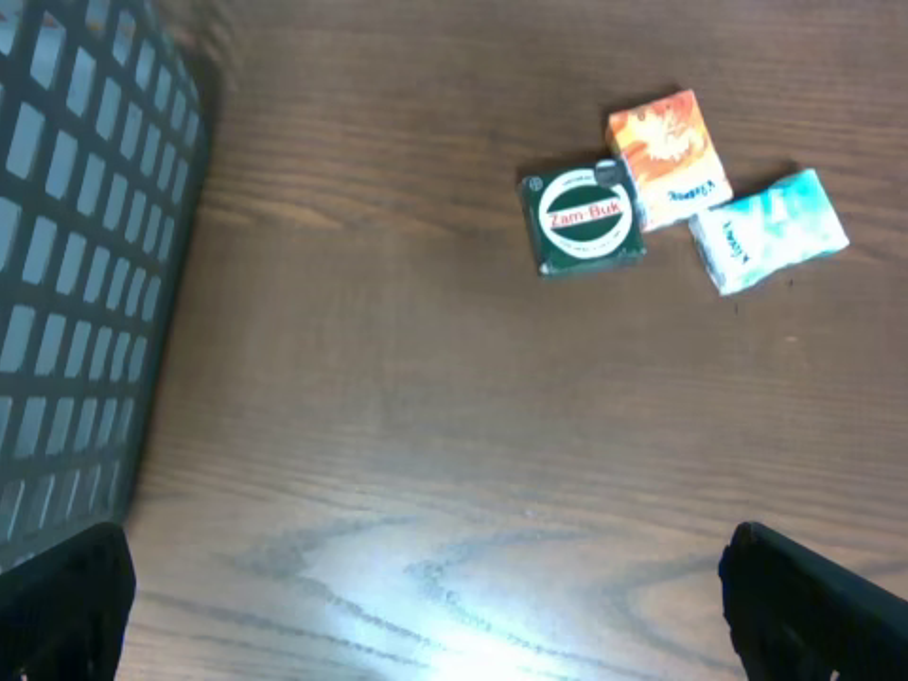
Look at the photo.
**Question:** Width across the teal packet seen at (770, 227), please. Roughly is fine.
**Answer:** 0.05 metres

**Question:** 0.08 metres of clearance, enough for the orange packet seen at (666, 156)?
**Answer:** Yes

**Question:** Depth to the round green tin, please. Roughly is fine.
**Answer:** 0.37 metres

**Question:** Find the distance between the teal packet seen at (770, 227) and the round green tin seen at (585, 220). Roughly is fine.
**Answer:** 0.11 metres

